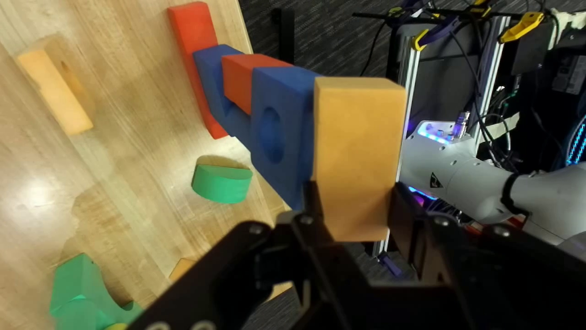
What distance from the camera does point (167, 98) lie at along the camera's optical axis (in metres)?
0.41

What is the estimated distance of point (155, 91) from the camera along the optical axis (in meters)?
0.40

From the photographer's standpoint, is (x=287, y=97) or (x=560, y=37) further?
(x=560, y=37)

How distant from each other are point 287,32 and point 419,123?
2.721 feet

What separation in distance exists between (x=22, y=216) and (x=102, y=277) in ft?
0.44

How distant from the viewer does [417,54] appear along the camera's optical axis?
2.179 feet

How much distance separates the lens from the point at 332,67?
1.65m

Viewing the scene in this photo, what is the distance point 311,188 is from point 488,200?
60.7 cm

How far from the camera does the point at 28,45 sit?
31.8cm

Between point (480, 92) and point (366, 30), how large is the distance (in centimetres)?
100.6

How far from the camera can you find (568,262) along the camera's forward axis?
0.10 metres

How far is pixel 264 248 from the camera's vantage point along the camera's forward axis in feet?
0.37

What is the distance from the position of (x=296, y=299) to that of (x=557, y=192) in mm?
2099

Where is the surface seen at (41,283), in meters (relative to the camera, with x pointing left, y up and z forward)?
(0.324, -0.154, 0.434)

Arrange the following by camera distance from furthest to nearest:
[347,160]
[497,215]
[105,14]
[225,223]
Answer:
[497,215], [225,223], [105,14], [347,160]

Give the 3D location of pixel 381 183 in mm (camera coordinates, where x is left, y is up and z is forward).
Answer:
(-44, -9, 168)

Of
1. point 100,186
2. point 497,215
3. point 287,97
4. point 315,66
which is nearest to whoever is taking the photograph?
point 287,97

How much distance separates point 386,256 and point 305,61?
1006mm

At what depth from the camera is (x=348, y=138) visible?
0.16 metres

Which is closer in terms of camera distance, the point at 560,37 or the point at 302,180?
the point at 302,180

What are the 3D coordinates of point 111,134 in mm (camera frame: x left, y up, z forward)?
(216, 36, 398)

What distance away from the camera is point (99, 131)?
15.42 inches

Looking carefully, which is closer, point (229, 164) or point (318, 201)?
point (318, 201)
